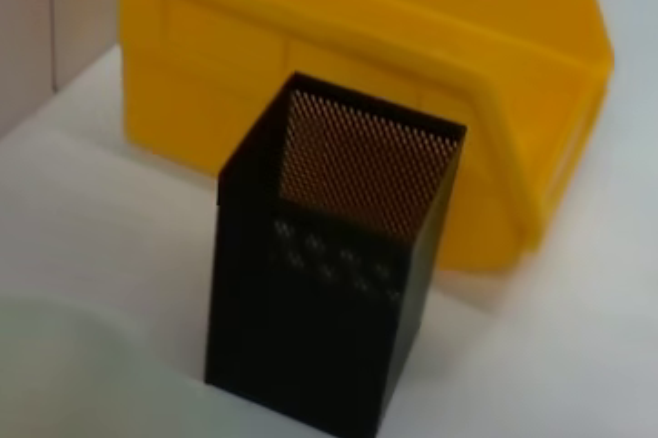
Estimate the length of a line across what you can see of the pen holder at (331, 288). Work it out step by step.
True span ≈ 12.8 cm
Edges: (269, 407), (368, 96)
Apparent span = √((368 - 269)² + (407 - 96)²) = 326 px
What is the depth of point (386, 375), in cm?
40.1
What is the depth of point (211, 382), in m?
0.441
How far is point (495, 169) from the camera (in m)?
0.451
